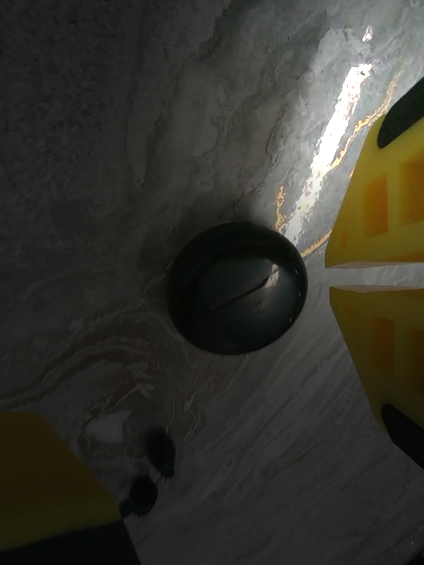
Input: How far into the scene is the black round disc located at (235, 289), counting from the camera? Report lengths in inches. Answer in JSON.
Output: {"result_in": 4.3}
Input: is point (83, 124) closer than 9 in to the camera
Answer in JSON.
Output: {"result": true}
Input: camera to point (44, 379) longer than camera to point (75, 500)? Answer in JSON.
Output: {"result": true}
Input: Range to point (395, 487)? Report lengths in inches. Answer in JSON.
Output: {"result_in": 9.5}
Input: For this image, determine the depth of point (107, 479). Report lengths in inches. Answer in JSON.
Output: {"result_in": 6.8}
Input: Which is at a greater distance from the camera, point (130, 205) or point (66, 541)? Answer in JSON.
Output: {"result": "point (130, 205)"}
